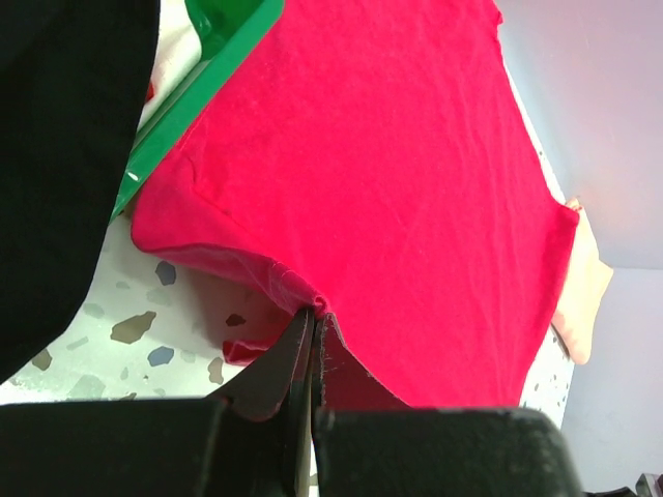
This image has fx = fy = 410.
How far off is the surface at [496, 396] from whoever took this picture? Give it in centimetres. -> Approx. 56.9 centimetres
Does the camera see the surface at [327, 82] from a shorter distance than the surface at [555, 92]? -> Yes
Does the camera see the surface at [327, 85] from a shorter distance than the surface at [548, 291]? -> Yes
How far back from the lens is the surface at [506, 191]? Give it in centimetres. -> Approx. 56.3 centimetres
